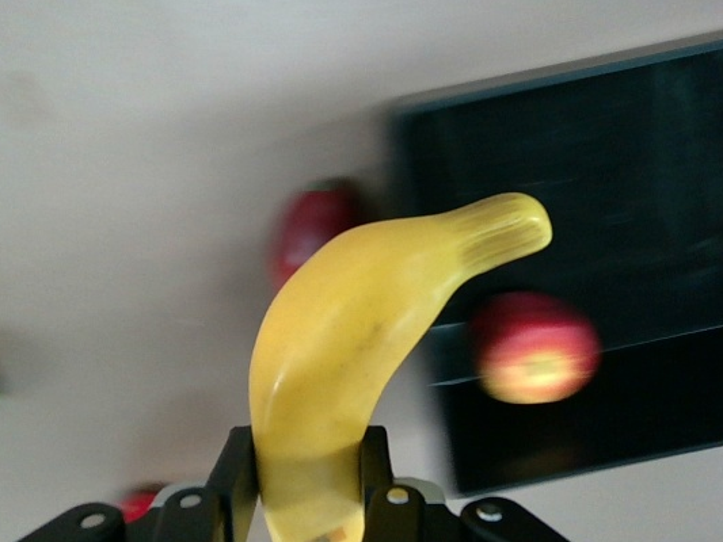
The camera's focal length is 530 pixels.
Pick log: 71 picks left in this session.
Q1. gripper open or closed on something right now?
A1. closed on the banana

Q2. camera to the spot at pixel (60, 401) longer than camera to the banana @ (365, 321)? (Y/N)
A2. Y

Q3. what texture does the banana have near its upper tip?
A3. lengthwise ridges or grooves

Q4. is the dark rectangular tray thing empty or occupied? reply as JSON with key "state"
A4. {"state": "occupied"}

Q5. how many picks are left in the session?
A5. 71 picks

